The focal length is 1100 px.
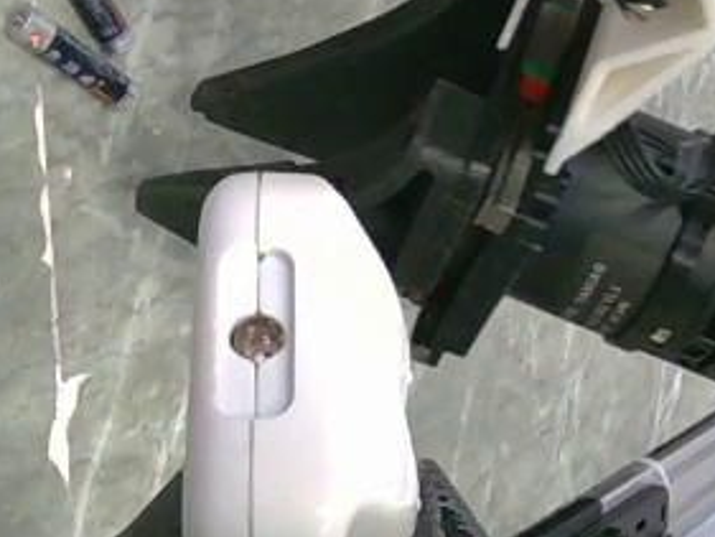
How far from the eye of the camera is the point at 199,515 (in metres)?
0.10

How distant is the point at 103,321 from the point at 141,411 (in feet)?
0.11

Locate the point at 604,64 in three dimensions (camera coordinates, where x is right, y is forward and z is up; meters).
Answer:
(0.049, 0.222, 0.040)

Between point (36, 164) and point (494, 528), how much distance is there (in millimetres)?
314

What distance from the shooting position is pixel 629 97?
0.729 feet

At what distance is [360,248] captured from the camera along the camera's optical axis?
0.11 meters

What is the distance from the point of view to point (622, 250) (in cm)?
26.0

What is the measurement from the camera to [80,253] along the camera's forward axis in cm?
32.5

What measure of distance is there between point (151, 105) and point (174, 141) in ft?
0.04

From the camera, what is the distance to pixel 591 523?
23.95 inches

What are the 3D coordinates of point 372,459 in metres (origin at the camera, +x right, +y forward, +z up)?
(0.001, 0.098, -0.017)

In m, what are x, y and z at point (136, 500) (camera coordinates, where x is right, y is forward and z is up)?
(-0.071, 0.348, -0.074)

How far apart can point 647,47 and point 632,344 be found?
89 millimetres

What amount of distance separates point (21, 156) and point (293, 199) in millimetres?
218

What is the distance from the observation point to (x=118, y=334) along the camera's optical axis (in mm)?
338

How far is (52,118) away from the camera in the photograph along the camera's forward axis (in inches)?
12.40

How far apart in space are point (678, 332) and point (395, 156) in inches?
3.43

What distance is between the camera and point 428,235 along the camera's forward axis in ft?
0.81
